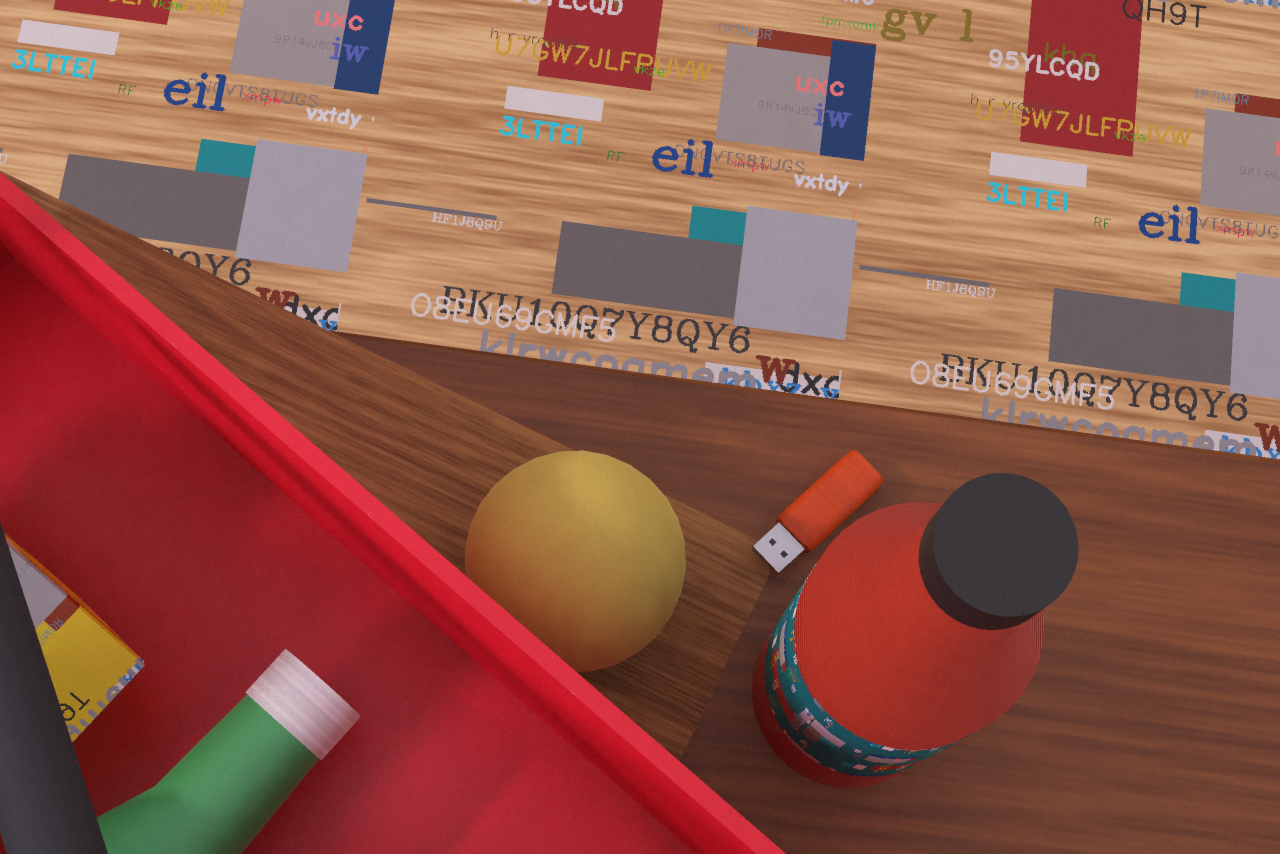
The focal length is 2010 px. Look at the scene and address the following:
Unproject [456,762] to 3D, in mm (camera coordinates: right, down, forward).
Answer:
(-57, 103, 621)

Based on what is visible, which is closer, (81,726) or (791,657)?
(791,657)

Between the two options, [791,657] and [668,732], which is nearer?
[791,657]

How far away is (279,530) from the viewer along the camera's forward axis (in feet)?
2.09

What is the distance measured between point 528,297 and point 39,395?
2.241ft

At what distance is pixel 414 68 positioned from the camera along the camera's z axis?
1352mm

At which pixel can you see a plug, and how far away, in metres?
[818, 511], 0.639 metres

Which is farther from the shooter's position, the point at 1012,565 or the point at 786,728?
the point at 786,728

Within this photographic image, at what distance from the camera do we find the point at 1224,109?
1369mm

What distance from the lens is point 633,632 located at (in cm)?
58.7

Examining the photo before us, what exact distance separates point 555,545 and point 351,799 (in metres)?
0.11

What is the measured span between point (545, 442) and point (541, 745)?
0.321ft

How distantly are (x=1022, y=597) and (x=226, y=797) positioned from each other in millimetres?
263

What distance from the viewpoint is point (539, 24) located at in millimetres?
1364

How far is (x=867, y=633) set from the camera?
0.47 m

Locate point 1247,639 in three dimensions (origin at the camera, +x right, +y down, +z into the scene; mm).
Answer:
(195, 68, 644)

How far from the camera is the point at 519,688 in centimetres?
59.8

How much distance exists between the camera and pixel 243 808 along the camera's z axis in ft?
1.88
